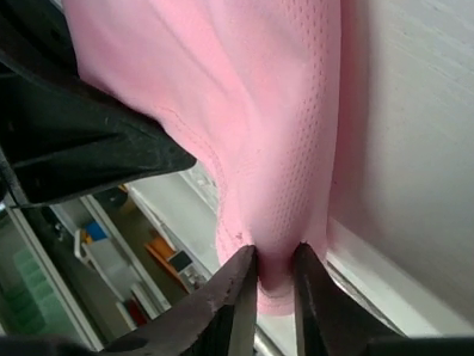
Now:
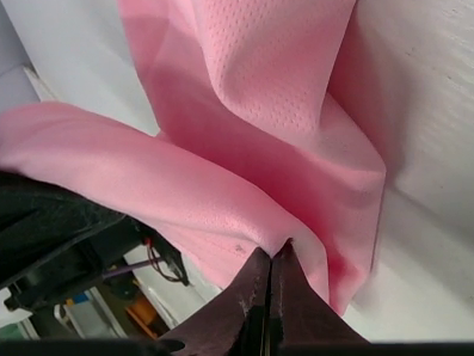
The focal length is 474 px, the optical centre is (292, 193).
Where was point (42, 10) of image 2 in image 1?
out of view
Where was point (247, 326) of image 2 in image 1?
on the gripper
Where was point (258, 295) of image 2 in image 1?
on the gripper
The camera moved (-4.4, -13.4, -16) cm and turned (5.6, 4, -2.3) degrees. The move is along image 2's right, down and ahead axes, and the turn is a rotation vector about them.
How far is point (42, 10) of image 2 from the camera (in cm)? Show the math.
Same point in image 1: out of view, so can't triangulate
Estimated depth ~ 40.2 cm
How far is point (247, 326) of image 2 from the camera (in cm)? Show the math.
Same point in image 1: it moves with the camera, so can't triangulate
Estimated depth ~ 8.5 cm
